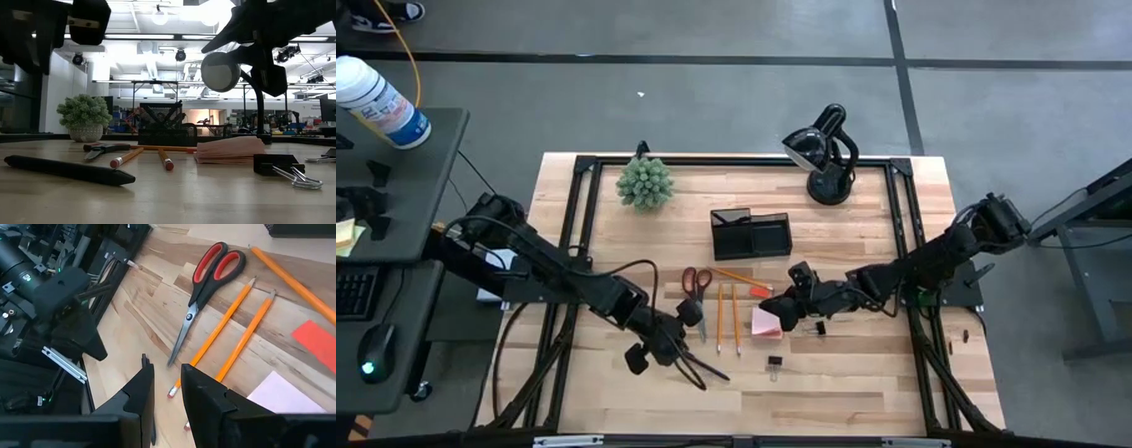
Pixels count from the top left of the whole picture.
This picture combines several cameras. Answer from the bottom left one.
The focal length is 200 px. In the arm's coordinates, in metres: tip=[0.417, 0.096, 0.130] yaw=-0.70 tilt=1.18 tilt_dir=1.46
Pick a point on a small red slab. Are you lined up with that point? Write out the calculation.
Small red slab: pixel (322, 345)
Spot straight below the gripper: (282, 401)
Offset right in the picture ≈ 0.042 m
Offset up in the picture ≈ 0.038 m
Picture right, in the arm's axes = (cos(yaw), sin(yaw)) = (cos(-0.70), sin(-0.70)) = (0.765, -0.644)
Picture up, in the arm's axes = (-sin(yaw), cos(yaw)) = (0.644, 0.765)
Move = offset right × picture right + offset up × picture up = 0.042 × (0.765, -0.644) + 0.038 × (0.644, 0.765) = (0.057, 0.002) m
Target = tip + move = (0.417, 0.096) + (0.057, 0.002) = (0.474, 0.098) m
Distance to move = √(0.057² + 0.002²) = 0.057 m
Lined up (within 0.02 m)? 0.057 ≥ 0.02, so no
